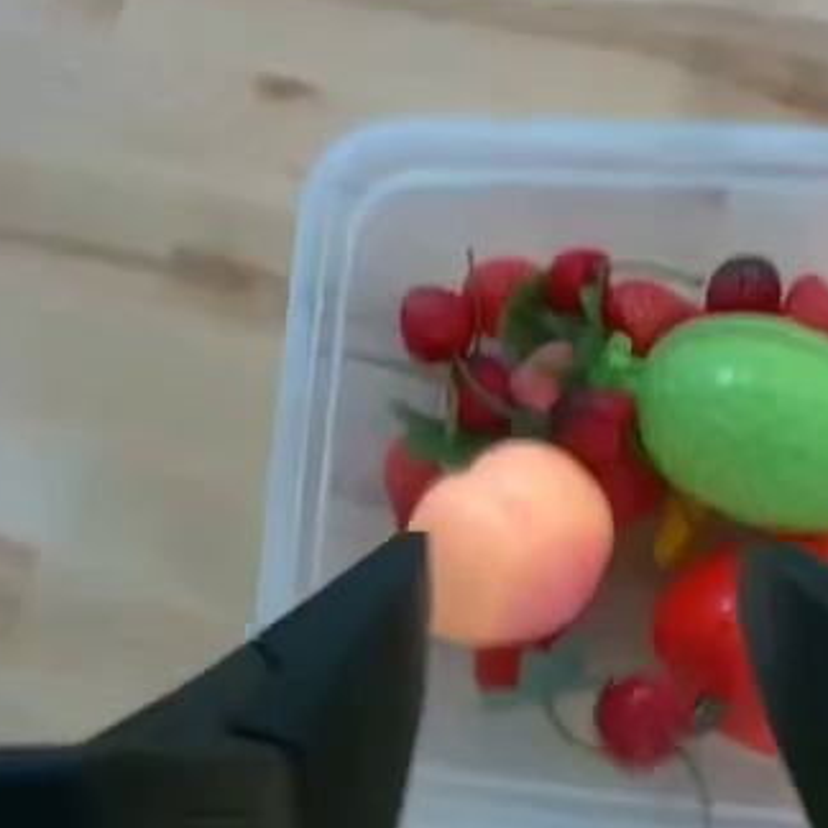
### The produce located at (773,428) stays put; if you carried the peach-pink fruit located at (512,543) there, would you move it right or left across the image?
right

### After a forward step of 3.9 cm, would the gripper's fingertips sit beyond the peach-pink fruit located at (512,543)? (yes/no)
no

